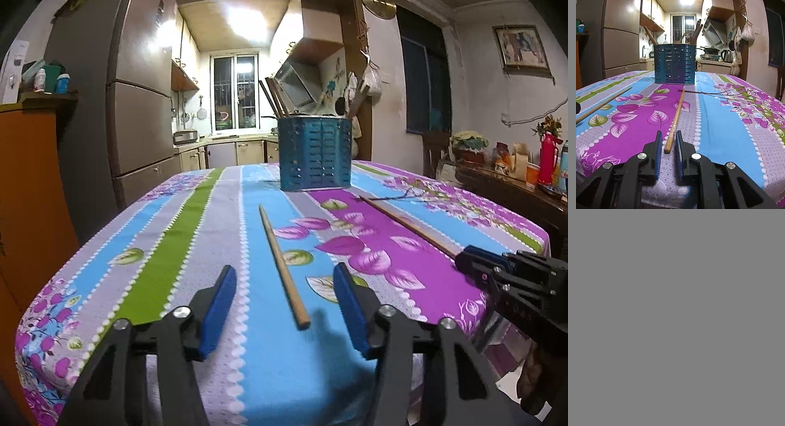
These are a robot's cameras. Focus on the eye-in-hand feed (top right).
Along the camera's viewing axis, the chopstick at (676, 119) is 170 millimeters out.
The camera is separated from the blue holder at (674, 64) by 369 millimeters.
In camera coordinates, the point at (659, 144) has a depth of 96 millimeters.
